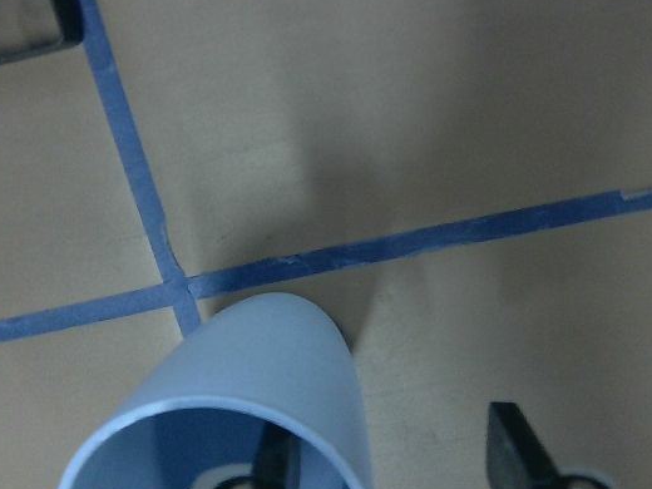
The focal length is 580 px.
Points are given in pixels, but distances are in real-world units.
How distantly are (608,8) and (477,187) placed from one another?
0.246ft

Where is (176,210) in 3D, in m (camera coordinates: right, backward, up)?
(-0.059, -0.230, 0.014)

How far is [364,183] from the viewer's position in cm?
21.9

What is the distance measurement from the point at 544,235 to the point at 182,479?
0.158 meters

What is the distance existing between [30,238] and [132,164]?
0.180 ft

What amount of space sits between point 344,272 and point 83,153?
0.365 ft

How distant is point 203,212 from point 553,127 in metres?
0.135

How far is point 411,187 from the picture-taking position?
218 millimetres

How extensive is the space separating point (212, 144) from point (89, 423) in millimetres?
139

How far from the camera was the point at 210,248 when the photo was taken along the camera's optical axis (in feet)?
0.767

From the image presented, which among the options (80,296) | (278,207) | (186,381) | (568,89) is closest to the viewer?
(186,381)

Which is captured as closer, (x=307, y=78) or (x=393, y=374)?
(x=307, y=78)

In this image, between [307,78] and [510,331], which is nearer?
[307,78]

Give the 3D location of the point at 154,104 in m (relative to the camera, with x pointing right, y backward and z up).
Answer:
(-0.064, -0.219, 0.052)

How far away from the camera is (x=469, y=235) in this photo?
22.1 centimetres

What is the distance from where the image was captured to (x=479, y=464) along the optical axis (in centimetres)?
25.0

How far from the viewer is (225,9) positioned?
0.206 metres

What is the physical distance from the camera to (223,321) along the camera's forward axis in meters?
0.204

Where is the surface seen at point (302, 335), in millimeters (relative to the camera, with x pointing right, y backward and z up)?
(-8, -198, -31)

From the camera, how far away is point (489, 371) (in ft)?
0.778

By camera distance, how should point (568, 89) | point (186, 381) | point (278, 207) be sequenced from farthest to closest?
point (278, 207), point (568, 89), point (186, 381)

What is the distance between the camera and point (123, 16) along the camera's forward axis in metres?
0.211

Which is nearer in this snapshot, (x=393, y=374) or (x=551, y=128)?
(x=551, y=128)
